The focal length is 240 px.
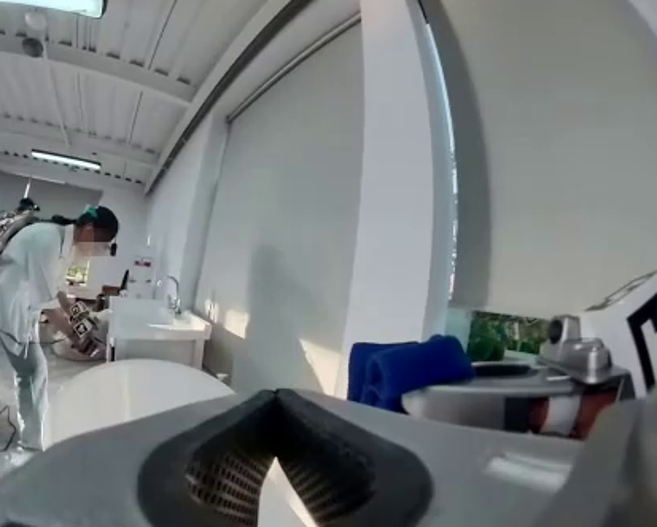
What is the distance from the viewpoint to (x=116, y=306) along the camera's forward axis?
1.139m

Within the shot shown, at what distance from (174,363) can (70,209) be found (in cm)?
470.1

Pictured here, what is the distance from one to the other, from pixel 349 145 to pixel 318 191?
0.234 metres

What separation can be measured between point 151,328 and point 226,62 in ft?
6.548

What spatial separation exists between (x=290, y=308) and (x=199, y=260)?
3.929 feet

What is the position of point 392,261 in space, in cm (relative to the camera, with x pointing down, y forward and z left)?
(-0.4, 58.9, -15.5)

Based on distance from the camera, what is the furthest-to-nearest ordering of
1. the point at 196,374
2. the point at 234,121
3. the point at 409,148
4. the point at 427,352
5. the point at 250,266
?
the point at 234,121, the point at 250,266, the point at 196,374, the point at 409,148, the point at 427,352

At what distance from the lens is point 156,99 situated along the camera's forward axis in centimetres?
188.1

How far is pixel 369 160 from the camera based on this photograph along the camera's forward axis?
26.85 inches

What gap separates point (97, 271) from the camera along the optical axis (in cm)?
307.4

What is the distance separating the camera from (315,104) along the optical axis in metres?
1.182

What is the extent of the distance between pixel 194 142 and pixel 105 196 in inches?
108.43

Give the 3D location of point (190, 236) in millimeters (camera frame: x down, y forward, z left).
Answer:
(-236, 1733, 1117)

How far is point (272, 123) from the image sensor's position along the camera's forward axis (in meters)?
1.454

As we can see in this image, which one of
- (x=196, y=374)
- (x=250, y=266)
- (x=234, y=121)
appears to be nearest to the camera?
(x=196, y=374)

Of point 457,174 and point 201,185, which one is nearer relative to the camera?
point 457,174

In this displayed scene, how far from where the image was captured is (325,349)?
0.863 m

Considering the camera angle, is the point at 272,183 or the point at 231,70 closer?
the point at 272,183

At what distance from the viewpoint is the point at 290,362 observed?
95.9cm

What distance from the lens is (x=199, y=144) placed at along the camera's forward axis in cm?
198.0

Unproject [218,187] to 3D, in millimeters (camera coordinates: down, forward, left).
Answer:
(-667, 1843, 909)

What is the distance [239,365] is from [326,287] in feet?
2.351

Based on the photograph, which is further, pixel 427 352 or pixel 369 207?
pixel 369 207
